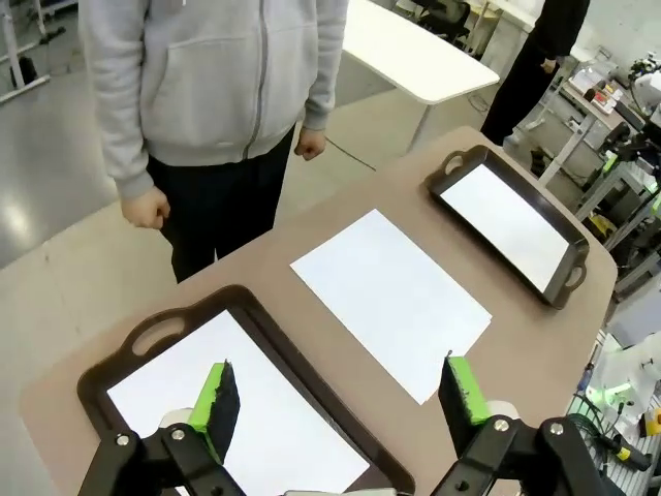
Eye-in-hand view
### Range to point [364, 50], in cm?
113.0cm

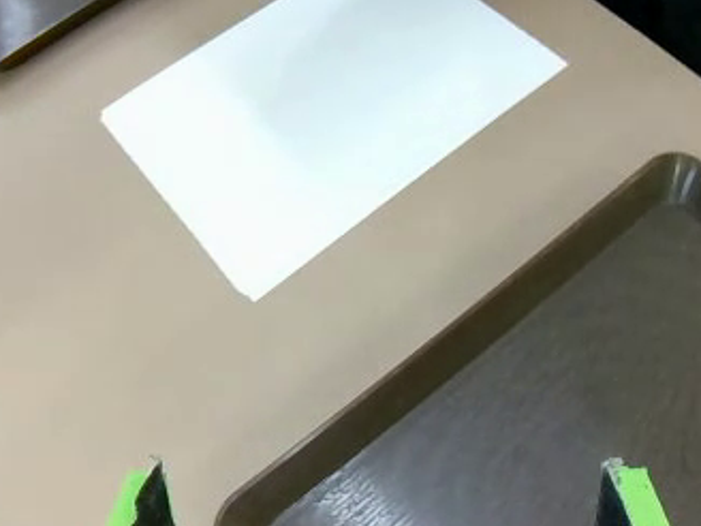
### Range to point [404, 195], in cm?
51.9cm

